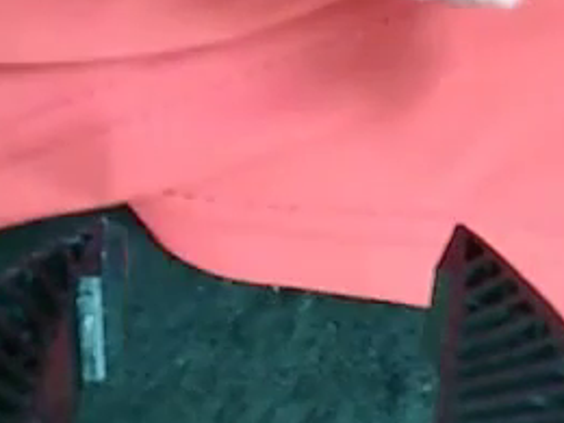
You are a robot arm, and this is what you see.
camera-to-pixel <469, 63> distance: 164 mm
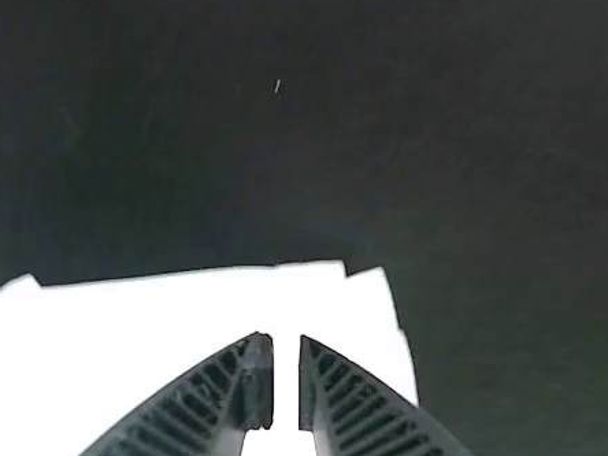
camera-to-pixel <525, 204> distance: 210 mm
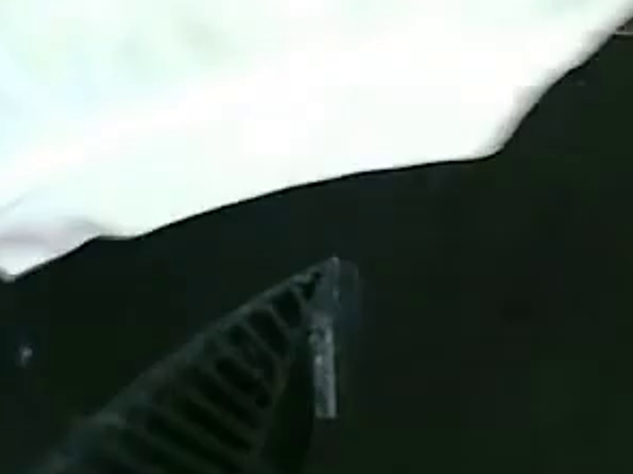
camera-to-pixel <78, 350> distance: 250 mm
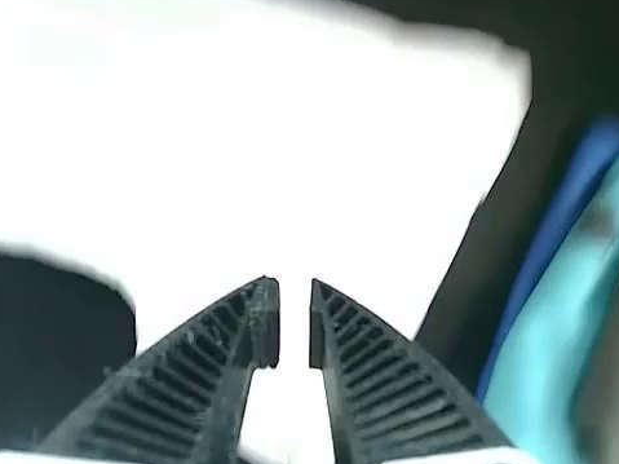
camera-to-pixel <49, 230> distance: 276 mm
